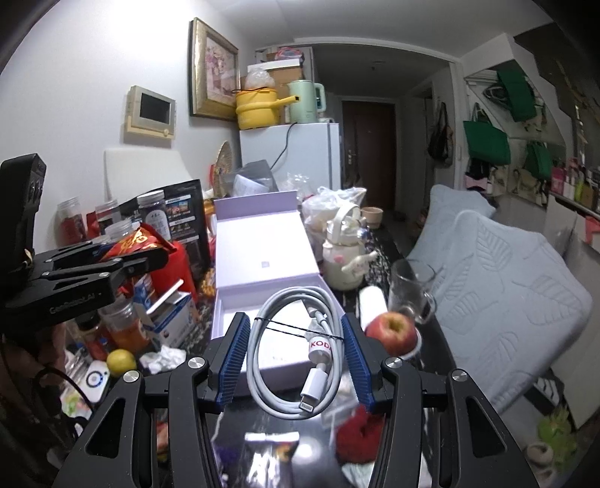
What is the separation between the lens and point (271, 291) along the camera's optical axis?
0.484 m

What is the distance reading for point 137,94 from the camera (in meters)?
0.425

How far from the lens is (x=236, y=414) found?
0.262 meters

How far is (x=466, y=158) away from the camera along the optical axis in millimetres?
1387

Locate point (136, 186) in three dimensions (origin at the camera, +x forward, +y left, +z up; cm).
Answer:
(51.8, 44.6, 19.7)

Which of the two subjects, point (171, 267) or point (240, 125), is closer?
point (171, 267)

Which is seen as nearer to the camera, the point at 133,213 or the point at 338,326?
the point at 338,326

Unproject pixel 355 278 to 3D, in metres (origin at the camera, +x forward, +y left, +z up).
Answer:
(0.501, -0.135, -0.049)

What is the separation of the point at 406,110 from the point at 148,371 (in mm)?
3994

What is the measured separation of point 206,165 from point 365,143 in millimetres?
3276

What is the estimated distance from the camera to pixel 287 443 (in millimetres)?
212

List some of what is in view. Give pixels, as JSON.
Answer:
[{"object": "lavender box", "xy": [270, 289]}, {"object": "coiled white cable", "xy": [292, 353]}]

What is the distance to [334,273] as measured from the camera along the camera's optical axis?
1.647 feet

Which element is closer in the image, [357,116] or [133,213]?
[133,213]

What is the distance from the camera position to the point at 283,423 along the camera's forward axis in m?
0.251

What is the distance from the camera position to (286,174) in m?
1.120

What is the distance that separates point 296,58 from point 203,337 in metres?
1.418

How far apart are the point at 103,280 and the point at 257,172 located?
0.673 m
